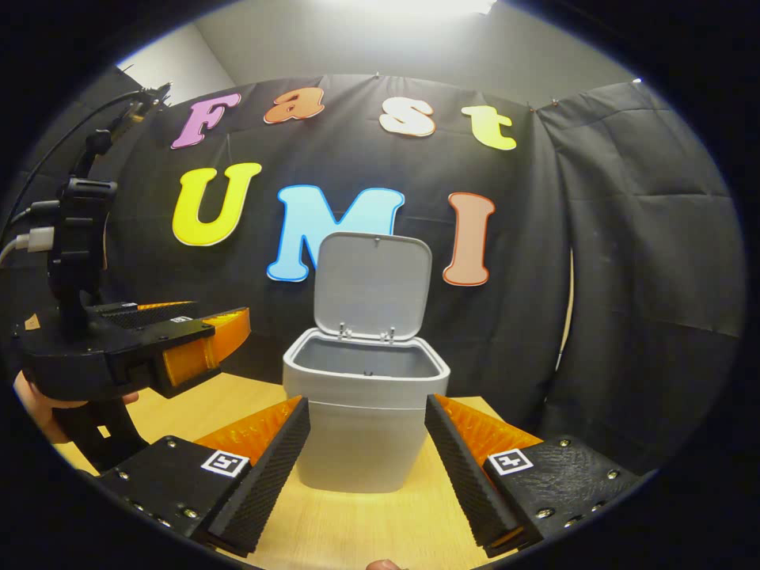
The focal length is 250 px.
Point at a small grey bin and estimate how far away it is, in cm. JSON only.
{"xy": [362, 424], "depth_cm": 26.7}
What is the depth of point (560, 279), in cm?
62.9
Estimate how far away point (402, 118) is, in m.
0.630
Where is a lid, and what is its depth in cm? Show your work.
Pixel: (374, 267)
Opposite edges: (315, 282), (428, 290)
Size in the image = √((428 − 315)² + (290 − 282)²) = 113 px
Real size ≈ 19.6 cm
Distance from the camera = focal length × real size ÷ size in the image = 250 × 19.6 ÷ 113 = 43.4 cm
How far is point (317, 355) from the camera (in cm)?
44.4
